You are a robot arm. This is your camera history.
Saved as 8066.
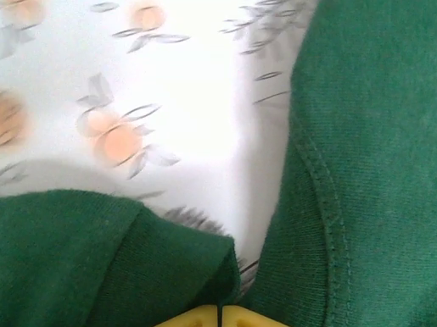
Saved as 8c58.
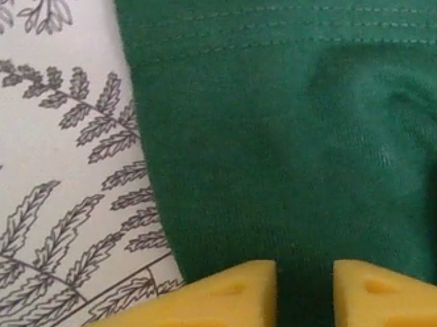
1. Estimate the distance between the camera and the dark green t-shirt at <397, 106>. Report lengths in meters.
0.104
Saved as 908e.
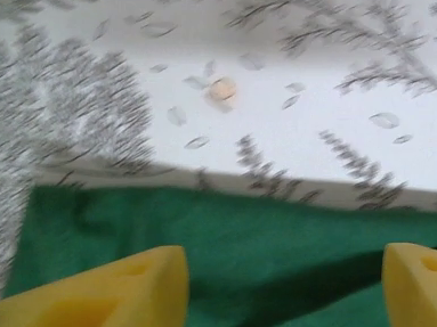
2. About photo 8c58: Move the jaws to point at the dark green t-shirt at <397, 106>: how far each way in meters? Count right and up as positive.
0.019, 0.024
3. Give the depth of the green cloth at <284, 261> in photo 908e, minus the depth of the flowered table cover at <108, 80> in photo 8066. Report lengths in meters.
0.052
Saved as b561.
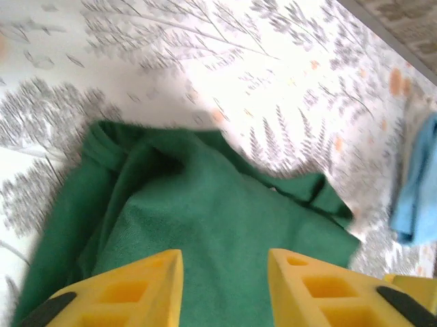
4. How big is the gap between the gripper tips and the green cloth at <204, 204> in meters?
0.067
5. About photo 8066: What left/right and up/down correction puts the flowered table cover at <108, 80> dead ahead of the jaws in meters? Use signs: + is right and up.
-0.035, 0.061
